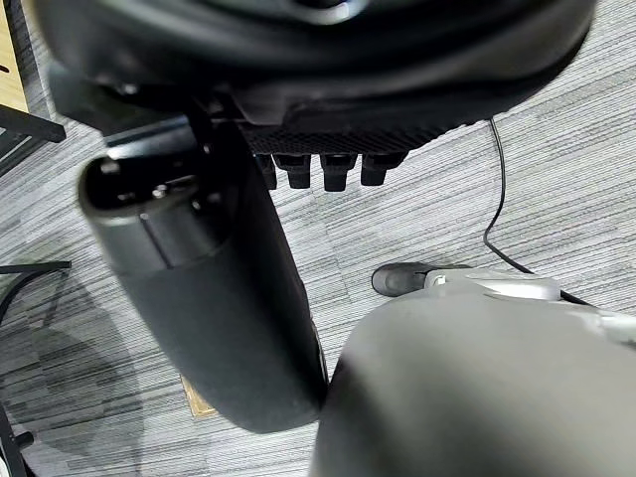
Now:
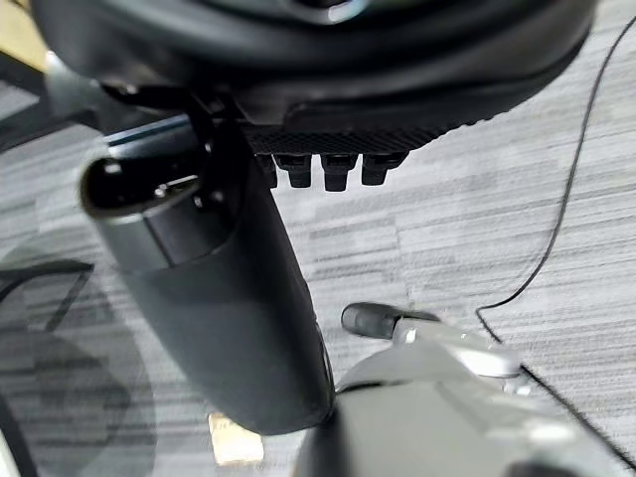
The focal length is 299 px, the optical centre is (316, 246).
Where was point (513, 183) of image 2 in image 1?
hidden
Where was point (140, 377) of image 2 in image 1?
[121, 351]
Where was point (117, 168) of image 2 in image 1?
on the gripper
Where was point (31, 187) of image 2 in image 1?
[16, 207]
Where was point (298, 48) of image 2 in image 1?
on the gripper
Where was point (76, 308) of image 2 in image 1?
[63, 302]
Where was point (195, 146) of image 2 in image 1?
on the gripper
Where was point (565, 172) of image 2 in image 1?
hidden
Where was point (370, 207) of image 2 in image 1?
hidden
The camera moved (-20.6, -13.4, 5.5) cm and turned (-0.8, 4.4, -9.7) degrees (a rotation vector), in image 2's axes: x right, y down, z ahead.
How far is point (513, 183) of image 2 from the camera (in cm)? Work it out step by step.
Match in image 1: hidden, so can't triangulate
Depth by eye: about 55.7 cm
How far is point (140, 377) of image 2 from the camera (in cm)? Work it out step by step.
Match in image 1: (121, 351)
Lens distortion: small
Corrected for the turn = (121, 351) rotated by (0.8, -4.4, 9.7) degrees = (72, 314)
Disparity in x = 72 - 140 = -68 px
Pixels from centre = 72 - 316 = -244 px
Depth = (focal length * move right - pixels from centre * move ahead) / disparity = (299 * (-20.6) - (-244) * 5.5) / (-68) = (-6159.4 - (-1342)) / (-68) = -4817.4 / (-68) = 70.8 cm
